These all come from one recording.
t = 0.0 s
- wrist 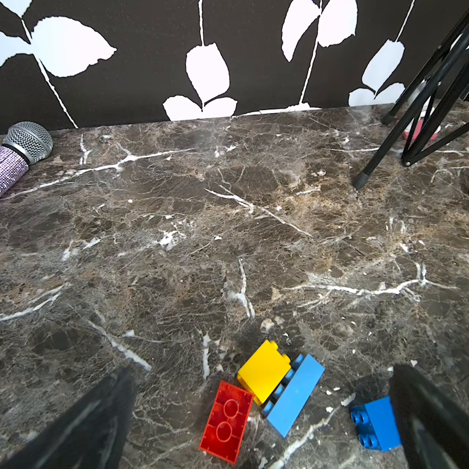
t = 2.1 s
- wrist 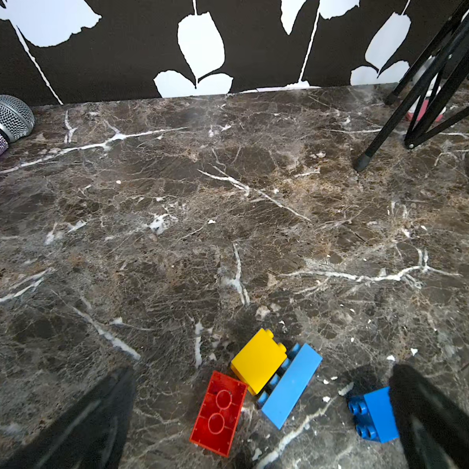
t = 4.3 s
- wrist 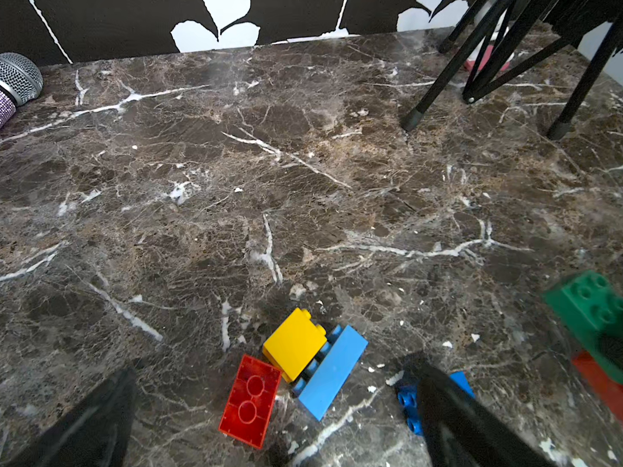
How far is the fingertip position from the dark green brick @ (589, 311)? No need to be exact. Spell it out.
twenty-four centimetres

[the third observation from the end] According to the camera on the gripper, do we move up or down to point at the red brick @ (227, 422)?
down

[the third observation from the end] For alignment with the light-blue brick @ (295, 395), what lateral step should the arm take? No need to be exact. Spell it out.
right: three centimetres

